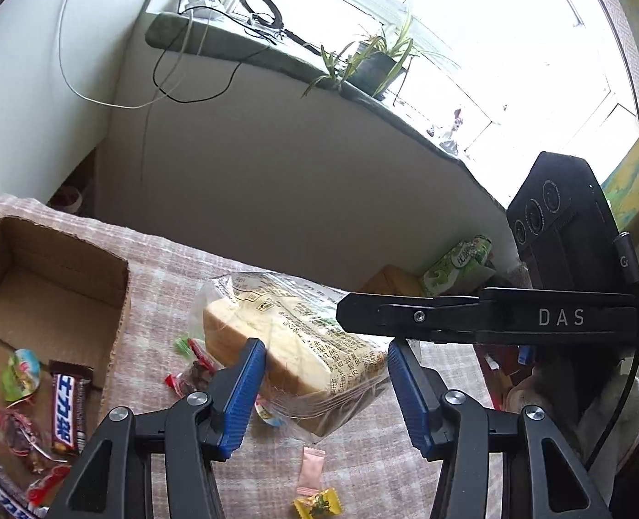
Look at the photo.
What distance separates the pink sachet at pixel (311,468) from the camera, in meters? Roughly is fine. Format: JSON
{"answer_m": 0.21}
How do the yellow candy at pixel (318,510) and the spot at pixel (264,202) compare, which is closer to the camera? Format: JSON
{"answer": "yellow candy at pixel (318,510)"}
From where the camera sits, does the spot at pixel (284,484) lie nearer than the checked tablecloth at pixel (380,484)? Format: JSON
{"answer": true}
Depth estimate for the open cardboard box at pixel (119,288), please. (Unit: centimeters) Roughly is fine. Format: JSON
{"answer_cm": 20}
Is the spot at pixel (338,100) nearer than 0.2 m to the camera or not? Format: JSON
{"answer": false}
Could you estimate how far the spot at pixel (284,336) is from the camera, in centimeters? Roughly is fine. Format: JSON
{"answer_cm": 12}
